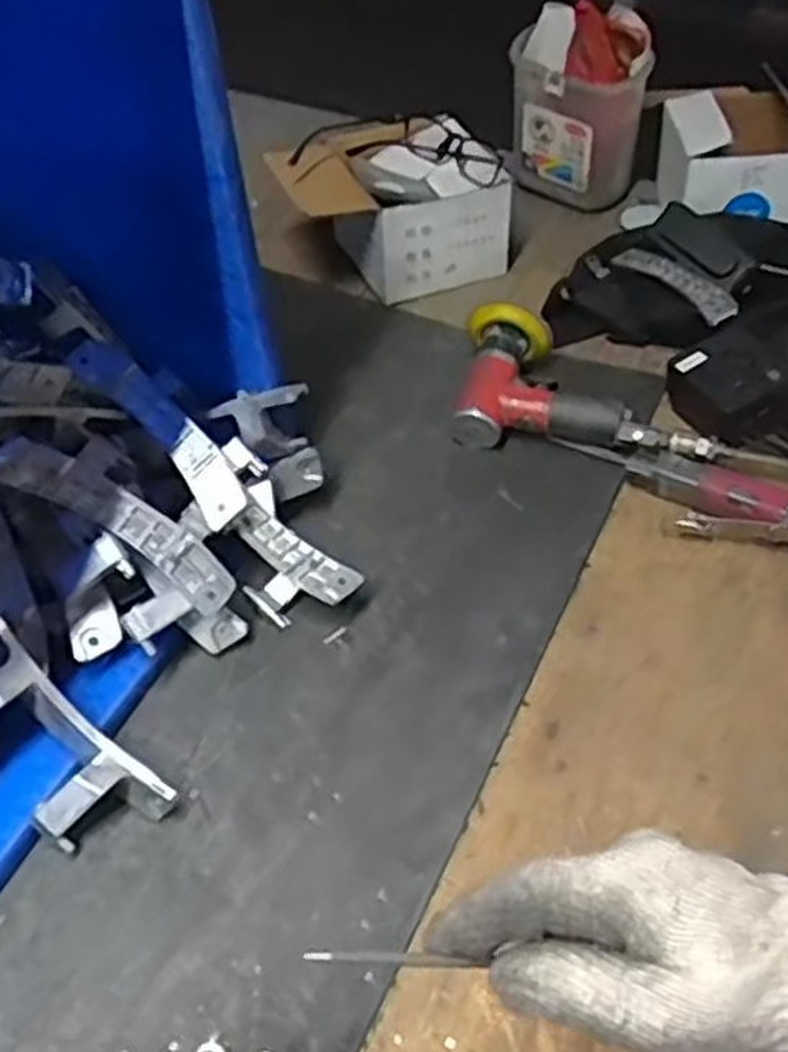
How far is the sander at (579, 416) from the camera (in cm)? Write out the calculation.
Edges: (454, 435), (721, 449)
Real size ≈ 21.4 cm
Size in the image = √((721 - 454)² + (449 - 435)²) = 267 px
Focal length ≈ 940 px
Depth = focal length × real size / size in the image = 940 × 21.4 / 267 = 75.3 cm
